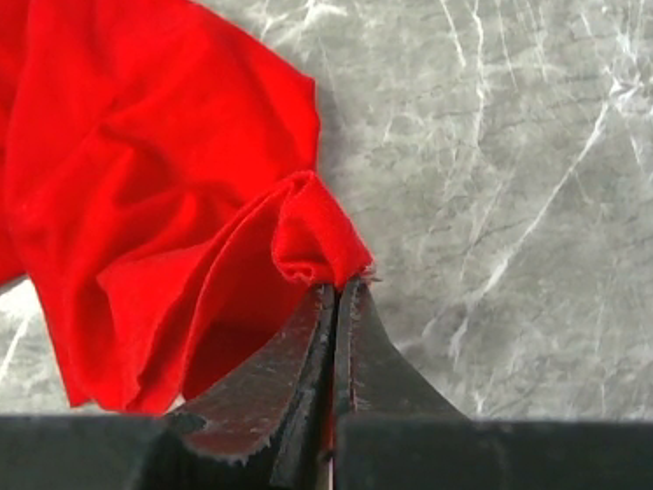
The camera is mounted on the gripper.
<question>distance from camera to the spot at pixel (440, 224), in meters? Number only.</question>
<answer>0.364</answer>
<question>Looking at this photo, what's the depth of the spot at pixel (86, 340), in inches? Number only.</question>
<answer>12.7</answer>
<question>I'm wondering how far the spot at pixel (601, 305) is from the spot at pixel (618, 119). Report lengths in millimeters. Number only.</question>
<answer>102</answer>
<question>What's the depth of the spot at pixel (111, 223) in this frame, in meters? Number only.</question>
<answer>0.316</answer>
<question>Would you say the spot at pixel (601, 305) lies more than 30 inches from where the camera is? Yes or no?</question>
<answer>No</answer>
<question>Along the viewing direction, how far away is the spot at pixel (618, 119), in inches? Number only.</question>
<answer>14.4</answer>
